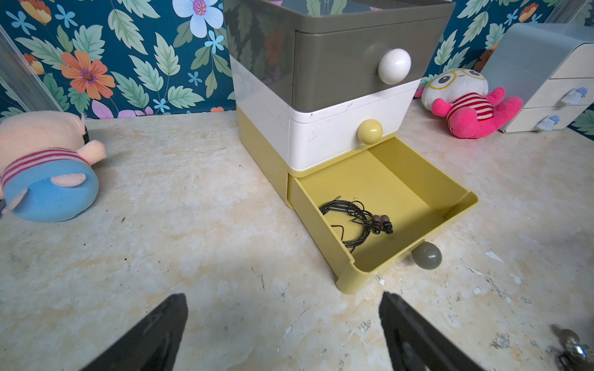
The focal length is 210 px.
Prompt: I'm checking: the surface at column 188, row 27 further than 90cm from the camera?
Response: no

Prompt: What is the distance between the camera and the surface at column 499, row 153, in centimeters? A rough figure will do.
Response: 43cm

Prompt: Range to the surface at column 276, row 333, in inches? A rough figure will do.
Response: 8in

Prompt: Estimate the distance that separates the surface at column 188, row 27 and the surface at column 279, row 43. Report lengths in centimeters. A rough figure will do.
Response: 34cm

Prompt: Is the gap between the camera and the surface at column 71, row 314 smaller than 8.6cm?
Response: no

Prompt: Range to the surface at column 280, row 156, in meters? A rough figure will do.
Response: 0.27m

